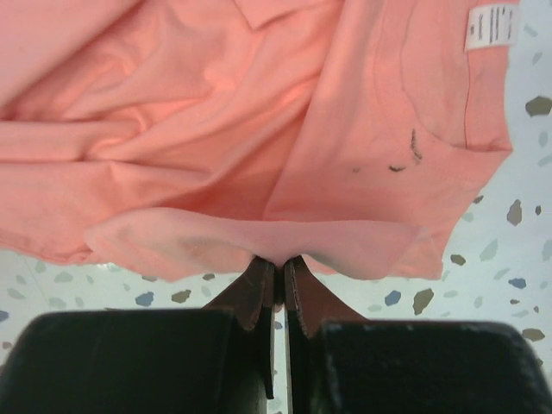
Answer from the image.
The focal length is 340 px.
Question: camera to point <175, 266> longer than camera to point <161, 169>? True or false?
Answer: False.

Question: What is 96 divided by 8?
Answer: 12

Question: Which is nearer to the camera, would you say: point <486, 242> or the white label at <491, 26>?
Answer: white label at <491, 26>

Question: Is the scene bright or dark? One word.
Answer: Bright

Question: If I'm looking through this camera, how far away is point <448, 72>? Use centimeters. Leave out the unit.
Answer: 22.8

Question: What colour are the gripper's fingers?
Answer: Black

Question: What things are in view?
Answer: A crumpled piece of fabric with a small tag, a speckled surface, and a dark gripper.

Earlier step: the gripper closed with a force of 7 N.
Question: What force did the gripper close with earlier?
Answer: 7 N

